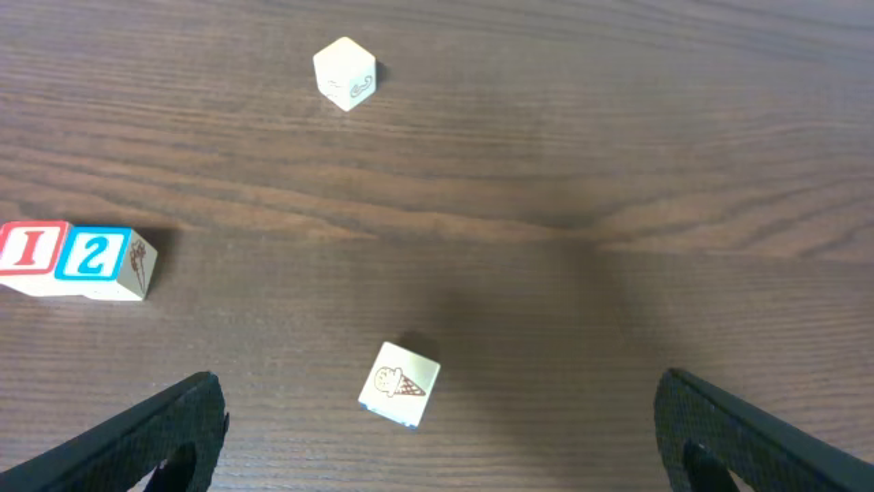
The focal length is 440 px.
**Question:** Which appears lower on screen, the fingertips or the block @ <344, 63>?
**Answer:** The fingertips

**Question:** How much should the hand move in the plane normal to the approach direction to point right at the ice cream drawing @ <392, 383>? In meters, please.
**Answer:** Left 0.019m; down 0.074m

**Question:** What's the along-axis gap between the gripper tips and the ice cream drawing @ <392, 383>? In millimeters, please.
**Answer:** 90mm

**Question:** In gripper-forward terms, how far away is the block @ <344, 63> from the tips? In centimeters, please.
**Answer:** 23.9cm

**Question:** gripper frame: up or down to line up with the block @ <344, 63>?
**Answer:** Up

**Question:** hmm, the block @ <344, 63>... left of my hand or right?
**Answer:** Left

